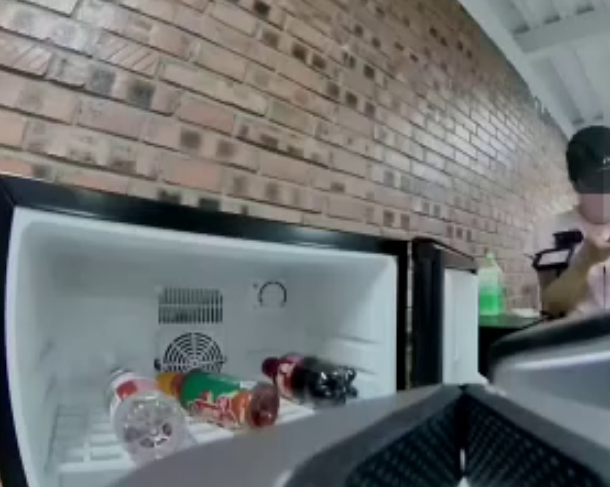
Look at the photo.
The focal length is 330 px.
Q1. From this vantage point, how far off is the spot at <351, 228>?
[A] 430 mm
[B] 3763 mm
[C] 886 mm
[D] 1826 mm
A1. C

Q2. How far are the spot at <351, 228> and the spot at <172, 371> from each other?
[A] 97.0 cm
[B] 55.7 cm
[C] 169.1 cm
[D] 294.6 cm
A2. B

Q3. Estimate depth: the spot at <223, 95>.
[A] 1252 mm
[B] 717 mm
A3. B

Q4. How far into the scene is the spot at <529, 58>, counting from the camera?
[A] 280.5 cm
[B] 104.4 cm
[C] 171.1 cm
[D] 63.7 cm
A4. C

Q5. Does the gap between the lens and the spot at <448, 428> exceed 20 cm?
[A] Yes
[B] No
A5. B

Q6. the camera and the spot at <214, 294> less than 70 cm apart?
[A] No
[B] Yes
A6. B

